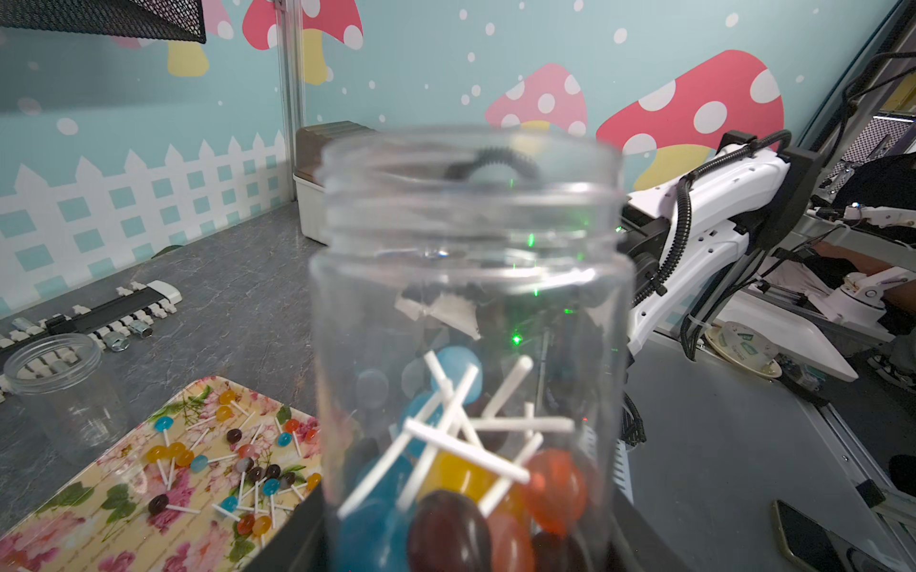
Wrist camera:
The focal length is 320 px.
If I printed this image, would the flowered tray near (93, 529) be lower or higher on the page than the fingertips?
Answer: The flowered tray near (93, 529) is lower in the image.
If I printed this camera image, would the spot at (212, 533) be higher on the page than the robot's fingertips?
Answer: No.
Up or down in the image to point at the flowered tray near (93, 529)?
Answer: In the camera picture, the vertical way to aim at the flowered tray is down.
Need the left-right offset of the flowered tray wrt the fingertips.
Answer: The left-right offset of the flowered tray with respect to the end effector is 31.6 cm left.
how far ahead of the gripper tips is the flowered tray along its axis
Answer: Moving straight along its axis, the tool tip reaches the level of the flowered tray after 9.2 cm.
